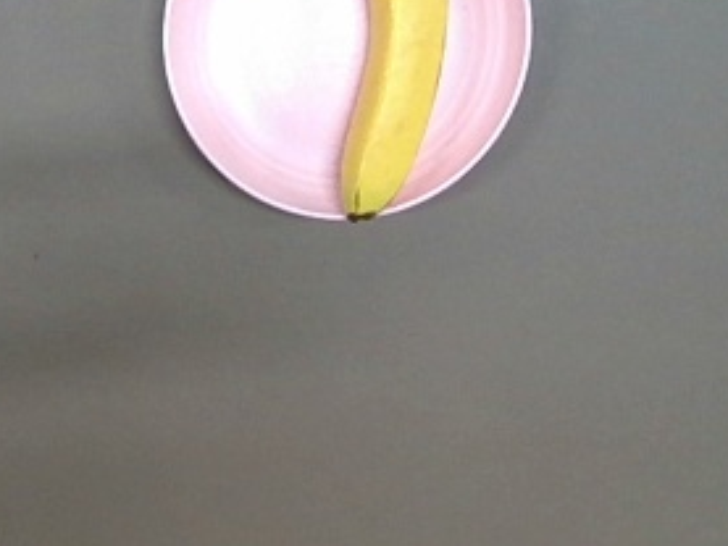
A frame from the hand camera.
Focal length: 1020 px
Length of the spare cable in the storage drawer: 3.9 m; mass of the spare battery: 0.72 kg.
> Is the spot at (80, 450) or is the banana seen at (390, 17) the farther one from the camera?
The spot at (80, 450)
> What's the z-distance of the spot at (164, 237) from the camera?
23.2 inches
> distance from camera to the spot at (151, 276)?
23.4 inches
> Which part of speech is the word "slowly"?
An adverb.
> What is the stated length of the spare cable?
3.9 m
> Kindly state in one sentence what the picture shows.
The picture shows a banana on a pink plate, set on a plain grey surface.
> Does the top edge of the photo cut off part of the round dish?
Yes, it does.
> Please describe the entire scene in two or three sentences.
A yellow banana rests on a round pink plate, both of which are partly cut off by the top edge of the photo. The plate sits on a plain grey surface. The remainder of the surface is essentially empty.
